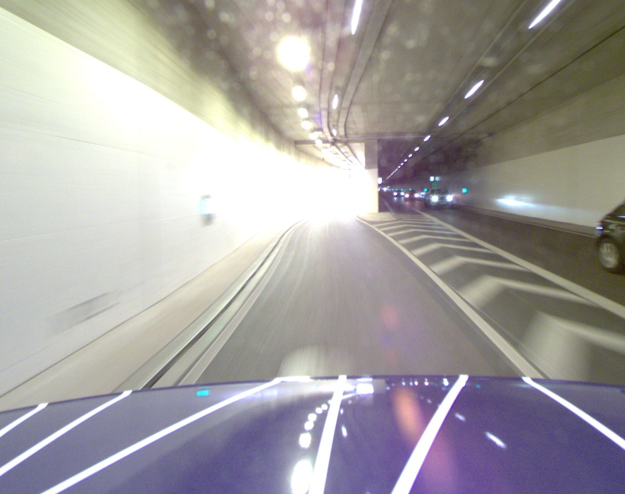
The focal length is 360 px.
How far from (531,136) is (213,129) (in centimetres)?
1557

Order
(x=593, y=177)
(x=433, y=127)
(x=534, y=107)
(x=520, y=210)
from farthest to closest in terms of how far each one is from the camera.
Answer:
(x=520, y=210)
(x=433, y=127)
(x=534, y=107)
(x=593, y=177)

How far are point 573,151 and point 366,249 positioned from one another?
29.9 feet

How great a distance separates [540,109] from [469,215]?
11.0m

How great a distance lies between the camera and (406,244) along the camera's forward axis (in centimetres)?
1197

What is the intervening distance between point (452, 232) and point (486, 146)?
39.4 ft

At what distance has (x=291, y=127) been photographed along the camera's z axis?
1855cm

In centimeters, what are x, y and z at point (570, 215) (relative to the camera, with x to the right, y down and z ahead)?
(1010, -121, 1310)

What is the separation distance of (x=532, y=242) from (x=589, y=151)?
4.05 metres

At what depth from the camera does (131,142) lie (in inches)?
181

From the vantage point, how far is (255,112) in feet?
44.1

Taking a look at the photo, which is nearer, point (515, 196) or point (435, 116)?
point (435, 116)

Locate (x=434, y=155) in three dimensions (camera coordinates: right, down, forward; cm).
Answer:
(1143, -848, 3174)

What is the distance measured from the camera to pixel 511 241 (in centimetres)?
1160

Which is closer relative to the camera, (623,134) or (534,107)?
(623,134)

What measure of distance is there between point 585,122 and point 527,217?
644 cm

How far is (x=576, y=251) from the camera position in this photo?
6.63 m

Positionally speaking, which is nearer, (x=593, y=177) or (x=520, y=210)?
(x=593, y=177)

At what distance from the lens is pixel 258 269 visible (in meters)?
8.32

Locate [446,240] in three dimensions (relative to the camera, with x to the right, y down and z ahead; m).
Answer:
(4.91, -0.25, 12.71)

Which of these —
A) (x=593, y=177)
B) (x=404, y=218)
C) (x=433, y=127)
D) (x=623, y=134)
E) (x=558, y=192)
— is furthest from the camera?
(x=404, y=218)

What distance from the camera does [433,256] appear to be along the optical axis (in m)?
9.69

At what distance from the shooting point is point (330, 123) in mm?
17319
